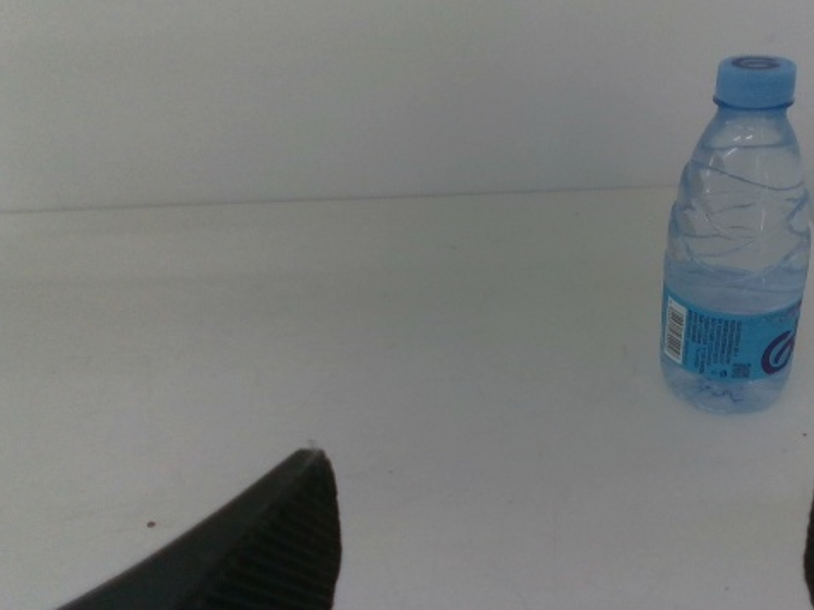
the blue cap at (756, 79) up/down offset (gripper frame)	up by 50 mm
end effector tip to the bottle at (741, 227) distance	245 mm
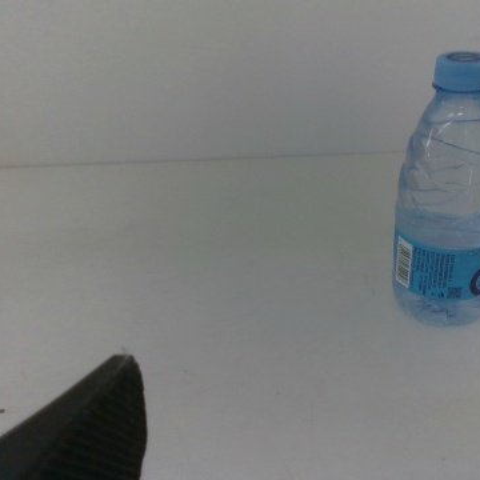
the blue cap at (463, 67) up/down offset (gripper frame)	up by 49 mm
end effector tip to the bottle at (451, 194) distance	249 mm
